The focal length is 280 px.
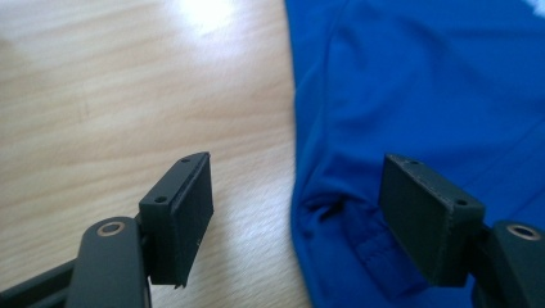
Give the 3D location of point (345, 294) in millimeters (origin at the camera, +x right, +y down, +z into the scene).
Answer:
(26, 49, 96)

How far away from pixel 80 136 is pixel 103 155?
0.057 ft

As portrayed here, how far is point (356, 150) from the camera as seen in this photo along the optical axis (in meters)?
0.10

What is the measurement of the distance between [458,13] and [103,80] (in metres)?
0.21

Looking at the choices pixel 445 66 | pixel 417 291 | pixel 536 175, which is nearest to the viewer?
pixel 417 291

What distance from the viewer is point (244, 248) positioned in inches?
4.15

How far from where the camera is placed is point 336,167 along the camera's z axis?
0.325ft

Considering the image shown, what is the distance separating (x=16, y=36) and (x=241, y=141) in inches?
6.14

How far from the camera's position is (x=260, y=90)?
0.14 m

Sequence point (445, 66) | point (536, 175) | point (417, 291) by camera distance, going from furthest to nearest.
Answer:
1. point (445, 66)
2. point (536, 175)
3. point (417, 291)

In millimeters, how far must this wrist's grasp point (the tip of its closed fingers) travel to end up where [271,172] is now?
13

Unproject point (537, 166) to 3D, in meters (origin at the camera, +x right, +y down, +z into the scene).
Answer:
(0.116, 0.006, 0.120)

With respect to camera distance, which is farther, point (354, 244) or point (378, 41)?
point (378, 41)

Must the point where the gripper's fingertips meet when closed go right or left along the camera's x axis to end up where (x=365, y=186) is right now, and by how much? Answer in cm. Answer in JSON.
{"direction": "right", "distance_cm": 2.3}

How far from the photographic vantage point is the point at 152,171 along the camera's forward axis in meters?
0.12

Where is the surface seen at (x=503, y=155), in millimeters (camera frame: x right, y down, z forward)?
(103, 1, 123)

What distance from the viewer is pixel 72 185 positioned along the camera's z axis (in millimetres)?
118

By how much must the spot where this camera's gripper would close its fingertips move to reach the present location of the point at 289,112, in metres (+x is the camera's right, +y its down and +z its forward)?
(-0.001, -0.027, 0.024)

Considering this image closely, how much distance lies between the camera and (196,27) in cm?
16.8

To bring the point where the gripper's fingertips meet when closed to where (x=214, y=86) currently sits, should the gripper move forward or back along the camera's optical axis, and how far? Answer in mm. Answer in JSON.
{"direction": "forward", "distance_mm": 32}

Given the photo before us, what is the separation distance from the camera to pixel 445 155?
10.6cm

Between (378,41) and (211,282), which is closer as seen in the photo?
(211,282)

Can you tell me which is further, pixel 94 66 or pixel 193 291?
pixel 94 66

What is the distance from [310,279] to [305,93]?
8.5cm

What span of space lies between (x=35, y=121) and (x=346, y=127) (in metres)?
0.15

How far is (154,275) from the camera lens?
0.224ft

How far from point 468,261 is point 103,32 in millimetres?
204
